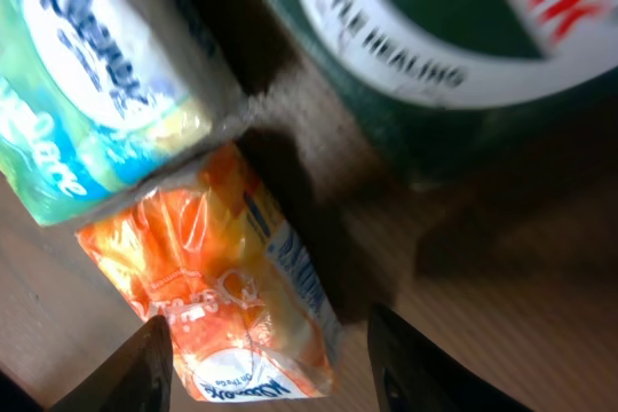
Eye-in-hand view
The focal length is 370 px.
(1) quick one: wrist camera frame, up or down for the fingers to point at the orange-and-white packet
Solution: up
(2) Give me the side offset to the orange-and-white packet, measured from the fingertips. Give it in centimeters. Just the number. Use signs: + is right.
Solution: -1.4
